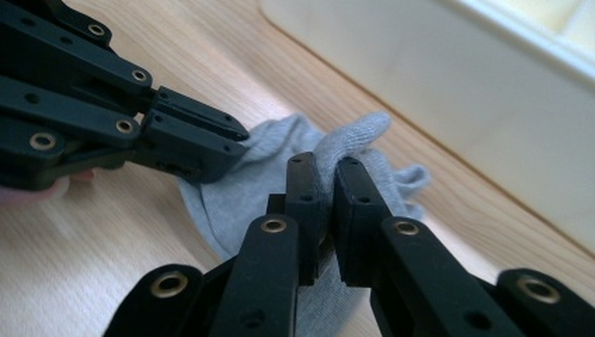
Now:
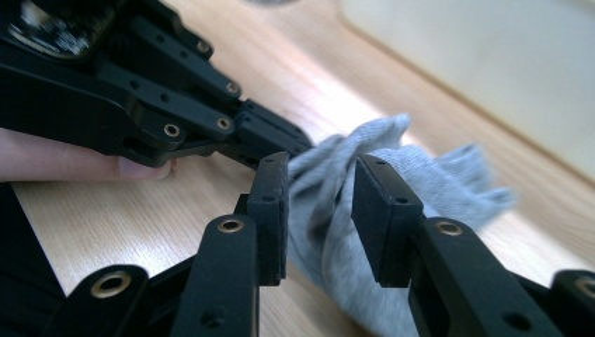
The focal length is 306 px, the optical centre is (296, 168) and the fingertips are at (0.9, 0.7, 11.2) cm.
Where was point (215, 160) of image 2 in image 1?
[132, 170]
